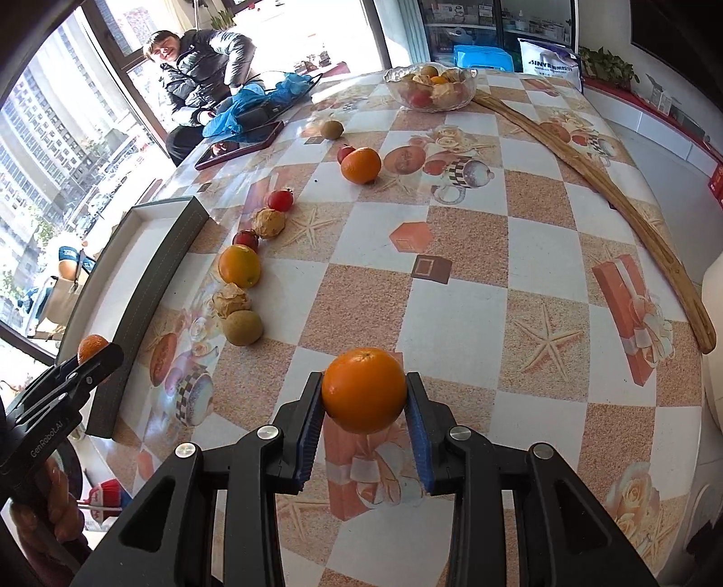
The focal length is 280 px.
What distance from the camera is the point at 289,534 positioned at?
12.2cm

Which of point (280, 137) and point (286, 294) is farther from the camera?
point (280, 137)

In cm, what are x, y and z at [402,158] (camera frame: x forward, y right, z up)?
(24.2, 3.7, 14.6)

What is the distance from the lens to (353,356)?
0.11 m

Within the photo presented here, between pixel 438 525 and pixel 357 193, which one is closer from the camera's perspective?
pixel 438 525

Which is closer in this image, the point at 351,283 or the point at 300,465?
the point at 300,465

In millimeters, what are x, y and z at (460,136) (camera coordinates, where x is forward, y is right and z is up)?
(245, 102, 185)

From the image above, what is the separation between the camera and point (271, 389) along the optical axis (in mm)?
168

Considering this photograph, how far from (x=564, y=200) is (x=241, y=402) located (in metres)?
0.30

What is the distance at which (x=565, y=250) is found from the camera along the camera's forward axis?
0.16 meters

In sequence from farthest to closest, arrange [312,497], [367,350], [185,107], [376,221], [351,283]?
[185,107]
[376,221]
[351,283]
[312,497]
[367,350]

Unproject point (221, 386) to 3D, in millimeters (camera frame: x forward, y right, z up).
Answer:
(177, -103, -56)

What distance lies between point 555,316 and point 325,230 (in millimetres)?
181

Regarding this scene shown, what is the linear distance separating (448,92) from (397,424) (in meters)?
0.34

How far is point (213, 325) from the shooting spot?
20.3cm

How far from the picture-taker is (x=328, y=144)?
11.30 inches

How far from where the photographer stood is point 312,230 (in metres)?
0.22

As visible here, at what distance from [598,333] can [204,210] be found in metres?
0.38

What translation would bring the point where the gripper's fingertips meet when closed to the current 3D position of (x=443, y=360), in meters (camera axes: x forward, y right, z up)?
(0.024, 0.044, 0.007)

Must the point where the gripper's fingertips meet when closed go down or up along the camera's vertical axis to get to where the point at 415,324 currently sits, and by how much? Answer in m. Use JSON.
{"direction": "up", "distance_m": 0.027}

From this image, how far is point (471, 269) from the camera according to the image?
173 mm

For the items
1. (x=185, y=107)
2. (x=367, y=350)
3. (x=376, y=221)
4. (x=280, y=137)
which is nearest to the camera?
(x=367, y=350)

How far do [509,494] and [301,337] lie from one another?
161 mm

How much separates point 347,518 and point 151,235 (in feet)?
1.35

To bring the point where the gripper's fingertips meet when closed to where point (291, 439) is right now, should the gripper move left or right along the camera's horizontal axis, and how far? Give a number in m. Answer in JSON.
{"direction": "left", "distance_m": 0.023}

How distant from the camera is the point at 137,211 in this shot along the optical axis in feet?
1.04

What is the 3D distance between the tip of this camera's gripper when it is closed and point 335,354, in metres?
0.05
